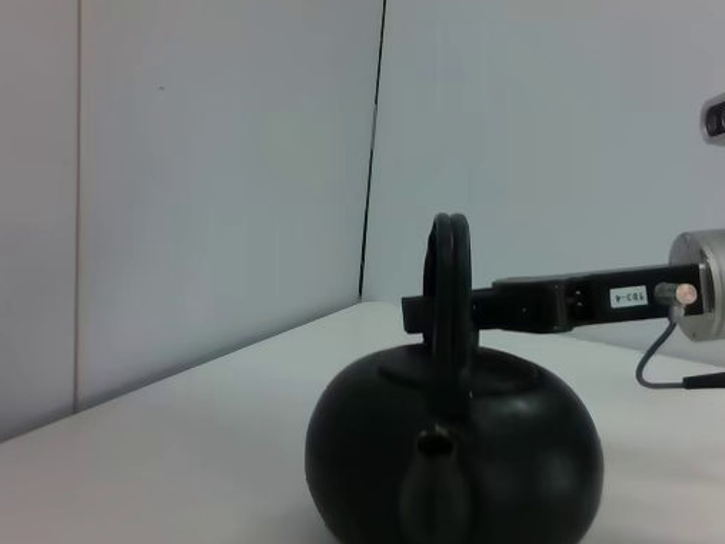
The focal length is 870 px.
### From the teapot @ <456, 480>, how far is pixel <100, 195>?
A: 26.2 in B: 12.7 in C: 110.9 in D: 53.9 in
B

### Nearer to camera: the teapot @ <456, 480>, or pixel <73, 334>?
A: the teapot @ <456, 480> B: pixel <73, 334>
A

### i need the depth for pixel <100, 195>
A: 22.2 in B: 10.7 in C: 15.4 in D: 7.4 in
A

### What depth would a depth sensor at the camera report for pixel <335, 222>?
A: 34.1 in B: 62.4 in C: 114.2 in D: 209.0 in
A

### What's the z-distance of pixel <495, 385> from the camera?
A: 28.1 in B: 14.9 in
B

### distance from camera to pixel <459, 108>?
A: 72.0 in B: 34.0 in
B

